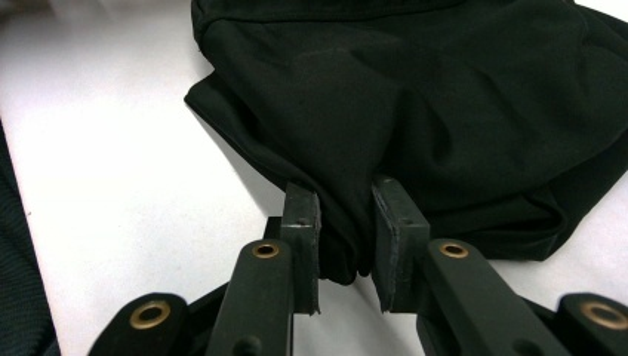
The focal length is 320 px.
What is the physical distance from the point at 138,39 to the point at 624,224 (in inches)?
11.01

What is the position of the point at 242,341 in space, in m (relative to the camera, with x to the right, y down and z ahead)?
(-0.011, 0.025, 0.050)

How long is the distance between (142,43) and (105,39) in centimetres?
2.4

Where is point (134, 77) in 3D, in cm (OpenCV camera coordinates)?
(-10.2, -5.8, 18.2)

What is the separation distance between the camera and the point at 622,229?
0.150 m

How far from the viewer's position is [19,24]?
20.5 centimetres

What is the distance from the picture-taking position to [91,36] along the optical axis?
0.649ft

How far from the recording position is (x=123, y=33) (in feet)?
0.649

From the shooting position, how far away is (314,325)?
4.70 inches

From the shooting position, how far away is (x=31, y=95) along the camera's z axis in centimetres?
17.8

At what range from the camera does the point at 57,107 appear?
174 mm

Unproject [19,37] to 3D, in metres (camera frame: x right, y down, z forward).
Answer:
(-0.182, -0.088, 0.199)

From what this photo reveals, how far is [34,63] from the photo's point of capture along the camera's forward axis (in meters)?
0.189

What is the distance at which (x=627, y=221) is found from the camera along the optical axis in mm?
152

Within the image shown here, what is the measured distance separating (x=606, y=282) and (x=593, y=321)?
11.8cm
